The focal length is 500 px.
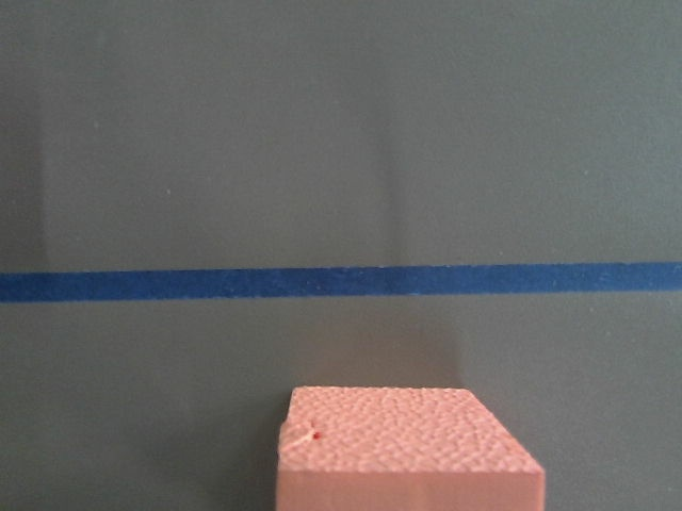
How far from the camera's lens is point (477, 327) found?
0.548 ft

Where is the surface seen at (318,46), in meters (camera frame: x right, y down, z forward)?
(-0.008, -0.070, 0.162)

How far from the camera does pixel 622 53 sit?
0.165 meters

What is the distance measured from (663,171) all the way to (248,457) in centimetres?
17.0

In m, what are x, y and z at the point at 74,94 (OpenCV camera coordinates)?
(-0.087, -0.053, 0.161)

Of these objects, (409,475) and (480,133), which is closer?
(409,475)

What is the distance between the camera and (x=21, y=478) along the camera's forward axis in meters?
0.164

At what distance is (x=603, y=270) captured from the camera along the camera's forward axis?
168 mm

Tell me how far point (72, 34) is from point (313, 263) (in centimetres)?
10.8

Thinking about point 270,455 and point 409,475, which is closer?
point 409,475

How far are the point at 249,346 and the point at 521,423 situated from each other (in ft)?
0.313

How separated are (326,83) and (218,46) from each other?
37 millimetres

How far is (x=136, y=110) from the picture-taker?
161 millimetres

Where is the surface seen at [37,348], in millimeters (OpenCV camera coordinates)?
(-100, 30, 163)

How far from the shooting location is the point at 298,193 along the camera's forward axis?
0.164 metres

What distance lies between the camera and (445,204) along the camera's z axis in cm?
16.5

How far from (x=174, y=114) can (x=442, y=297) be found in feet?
0.351

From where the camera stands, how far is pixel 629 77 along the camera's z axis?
0.543 ft

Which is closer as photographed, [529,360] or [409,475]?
[409,475]

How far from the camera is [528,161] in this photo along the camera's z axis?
0.166 metres

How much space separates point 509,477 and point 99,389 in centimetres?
13.0
